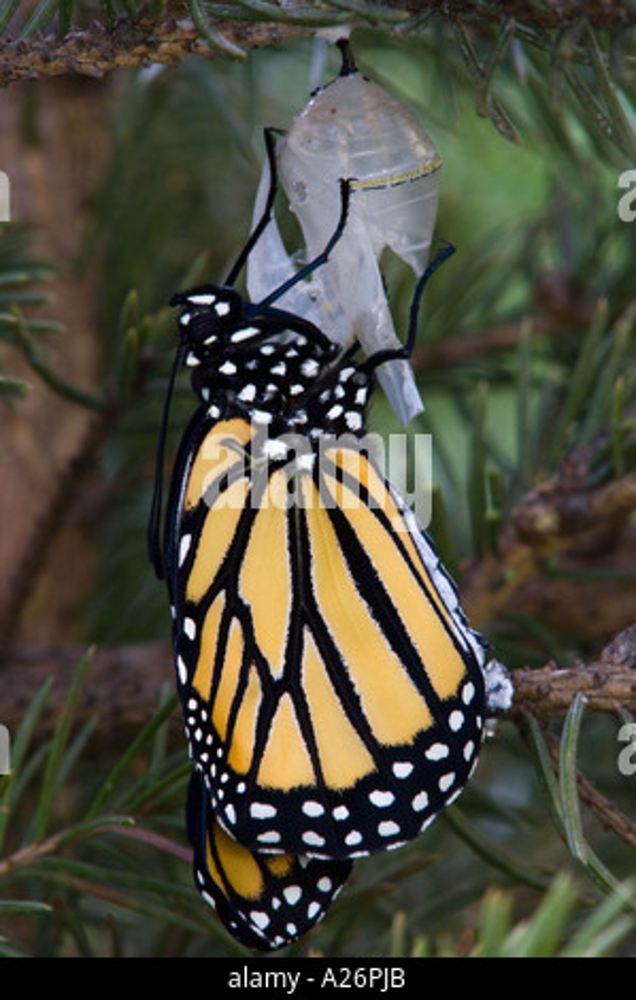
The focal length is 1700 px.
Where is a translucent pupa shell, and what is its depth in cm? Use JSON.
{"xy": [373, 218], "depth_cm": 12.9}
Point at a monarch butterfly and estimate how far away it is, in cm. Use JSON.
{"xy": [303, 618], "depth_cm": 13.1}
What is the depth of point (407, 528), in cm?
13.0
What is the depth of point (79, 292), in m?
0.16
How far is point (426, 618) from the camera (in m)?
0.13
